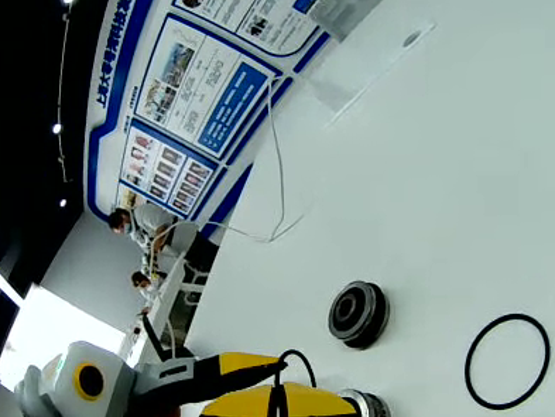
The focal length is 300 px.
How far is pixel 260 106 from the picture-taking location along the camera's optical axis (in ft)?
7.940

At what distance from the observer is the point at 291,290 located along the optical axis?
12.39 inches

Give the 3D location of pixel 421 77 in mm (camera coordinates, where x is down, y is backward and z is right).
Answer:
(-159, -301, 167)

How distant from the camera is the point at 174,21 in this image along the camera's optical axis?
191.8 cm

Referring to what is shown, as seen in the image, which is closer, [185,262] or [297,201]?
[297,201]

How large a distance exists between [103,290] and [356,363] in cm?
462.3

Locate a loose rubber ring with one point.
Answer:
(469, 368)

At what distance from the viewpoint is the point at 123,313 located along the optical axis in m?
3.796

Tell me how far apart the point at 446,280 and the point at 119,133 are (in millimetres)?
3398

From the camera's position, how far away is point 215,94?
239.0 centimetres

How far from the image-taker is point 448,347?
0.401 feet

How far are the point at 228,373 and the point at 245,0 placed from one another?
7.345 feet

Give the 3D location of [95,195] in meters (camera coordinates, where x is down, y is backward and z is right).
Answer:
(-0.254, -3.792, -2.640)

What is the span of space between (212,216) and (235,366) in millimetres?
3507

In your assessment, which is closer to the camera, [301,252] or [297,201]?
[301,252]

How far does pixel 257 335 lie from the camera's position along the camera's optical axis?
325 millimetres

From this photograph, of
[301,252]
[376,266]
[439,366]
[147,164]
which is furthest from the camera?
[147,164]

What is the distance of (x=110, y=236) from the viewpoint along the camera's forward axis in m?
4.148
